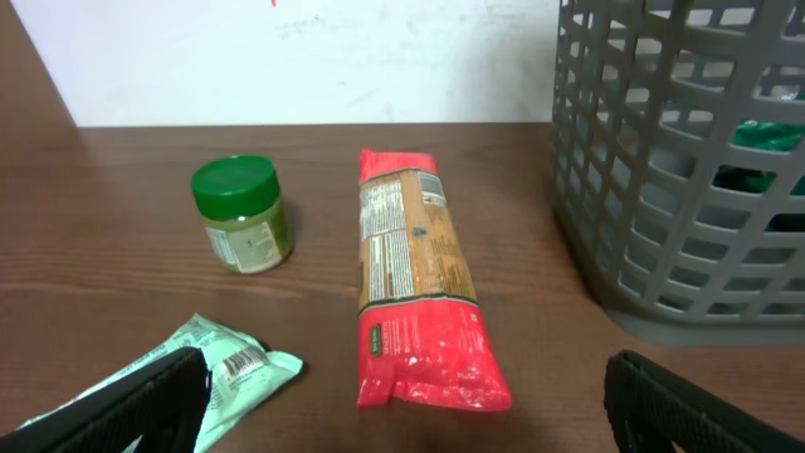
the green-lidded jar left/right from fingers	0.132 m to the left
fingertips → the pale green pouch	0.178 m
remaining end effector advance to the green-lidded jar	0.230 m
